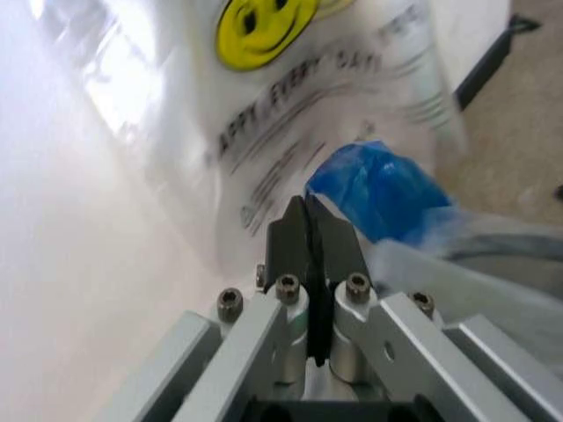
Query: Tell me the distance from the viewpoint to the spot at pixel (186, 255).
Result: 350 millimetres
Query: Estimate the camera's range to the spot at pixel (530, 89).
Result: 552 millimetres
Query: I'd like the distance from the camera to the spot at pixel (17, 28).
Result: 205 millimetres
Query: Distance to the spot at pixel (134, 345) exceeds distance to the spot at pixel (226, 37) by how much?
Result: 88 millimetres
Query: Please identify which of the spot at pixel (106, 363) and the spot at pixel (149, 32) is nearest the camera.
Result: The spot at pixel (149, 32)
